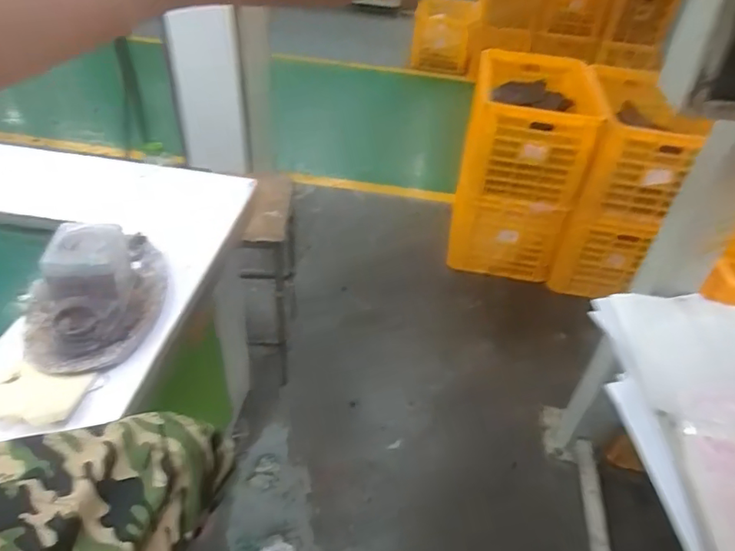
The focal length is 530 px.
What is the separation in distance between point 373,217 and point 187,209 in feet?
4.333

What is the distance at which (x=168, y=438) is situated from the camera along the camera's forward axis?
681 mm

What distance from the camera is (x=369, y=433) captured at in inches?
65.32

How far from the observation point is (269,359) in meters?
1.667

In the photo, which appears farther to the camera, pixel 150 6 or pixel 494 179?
pixel 494 179

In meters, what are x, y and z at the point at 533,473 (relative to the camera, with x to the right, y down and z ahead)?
(0.498, 0.596, 1.586)

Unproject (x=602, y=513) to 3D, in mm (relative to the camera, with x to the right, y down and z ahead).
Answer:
(644, 651, 1444)

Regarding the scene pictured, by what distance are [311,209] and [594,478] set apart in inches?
64.55

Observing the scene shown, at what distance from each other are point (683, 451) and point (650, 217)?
4.074 feet

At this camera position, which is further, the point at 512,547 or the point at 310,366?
the point at 310,366

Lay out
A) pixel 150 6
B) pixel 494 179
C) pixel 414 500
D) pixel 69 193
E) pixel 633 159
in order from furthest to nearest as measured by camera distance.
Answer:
pixel 494 179 → pixel 633 159 → pixel 414 500 → pixel 69 193 → pixel 150 6

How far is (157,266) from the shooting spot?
3.234 ft

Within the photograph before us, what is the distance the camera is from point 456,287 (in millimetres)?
2333

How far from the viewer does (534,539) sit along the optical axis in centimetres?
139.4

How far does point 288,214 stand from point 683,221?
101.1cm

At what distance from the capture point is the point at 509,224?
2.092m

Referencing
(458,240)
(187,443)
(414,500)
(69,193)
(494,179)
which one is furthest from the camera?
(458,240)

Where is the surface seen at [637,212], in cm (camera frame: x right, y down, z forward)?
(97.5, -22.6, 190.4)

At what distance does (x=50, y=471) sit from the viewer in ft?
1.922

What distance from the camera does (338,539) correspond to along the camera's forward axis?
4.674ft

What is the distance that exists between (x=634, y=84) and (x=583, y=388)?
1.309 meters

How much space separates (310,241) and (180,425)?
5.817ft

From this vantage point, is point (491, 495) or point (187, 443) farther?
point (491, 495)
